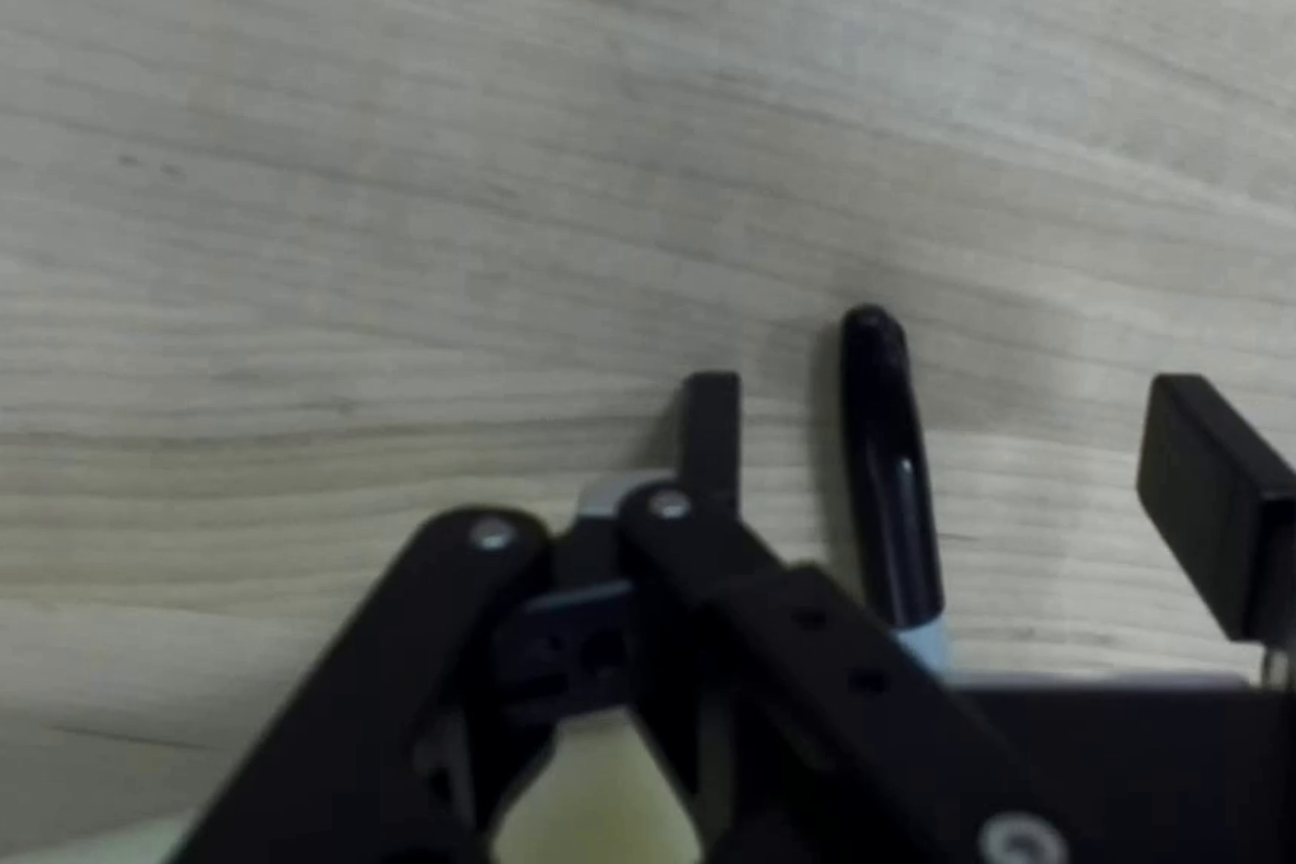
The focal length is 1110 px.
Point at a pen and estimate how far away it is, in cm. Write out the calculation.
Location: (889, 472)
Edge pixels: (847, 494), (930, 483)
Size in the image = sqrt((930 - 847)^2 + (494 - 483)^2) = 84 px
Actual size: about 1.2 cm
Depth = focal length * actual size / size in the image = 1110 * 1.2 / 84 = 15.9 cm
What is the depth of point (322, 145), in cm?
14.2
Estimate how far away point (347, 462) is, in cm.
15.2
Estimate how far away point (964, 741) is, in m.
0.078
